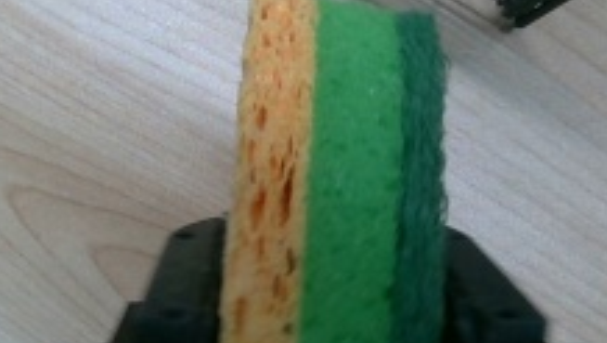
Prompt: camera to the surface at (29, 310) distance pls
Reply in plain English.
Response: Along the camera's viewing axis, the surface at (29, 310) is 0.161 meters out.

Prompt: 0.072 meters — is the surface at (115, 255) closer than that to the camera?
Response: no

